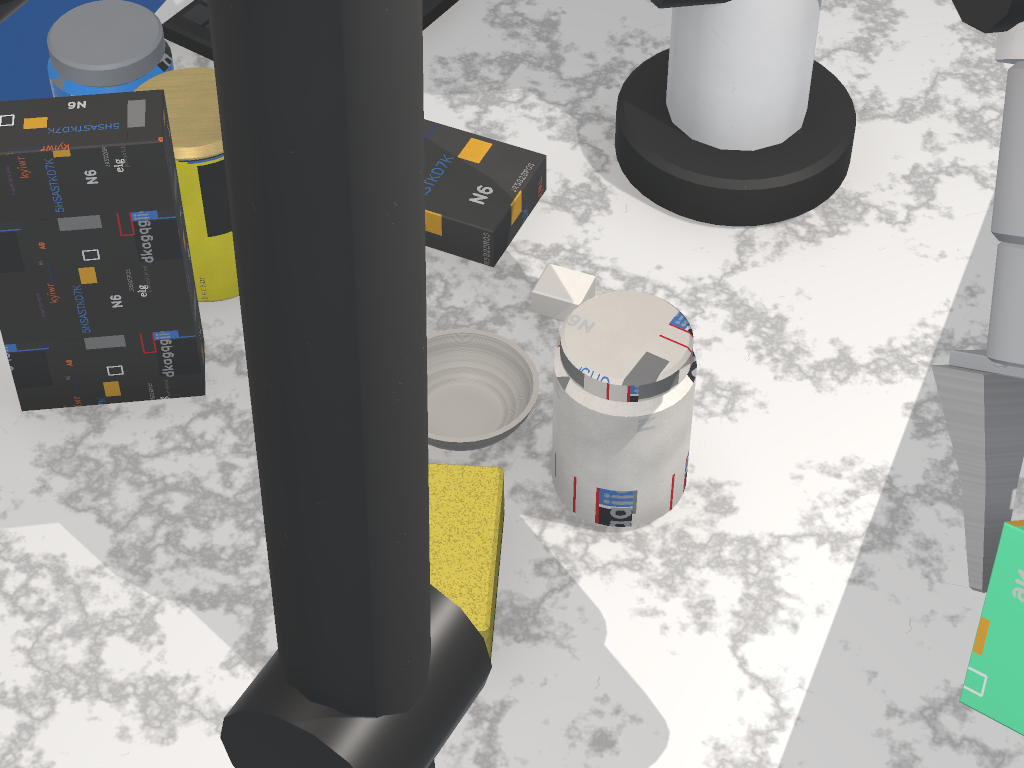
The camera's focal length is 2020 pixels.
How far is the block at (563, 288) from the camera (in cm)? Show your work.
Actual size ≈ 2.8 cm
Opposite edges: (556, 318), (569, 269)
Size in pixels = √((569 - 556)² + (318 - 269)²) = 51 px
Distance from the camera = focal length × actual size / size in pixels = 2020 × 2.8 / 51 = 110.9 cm
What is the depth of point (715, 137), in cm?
113.9
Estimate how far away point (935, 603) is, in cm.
96.7
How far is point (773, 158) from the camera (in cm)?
113.7
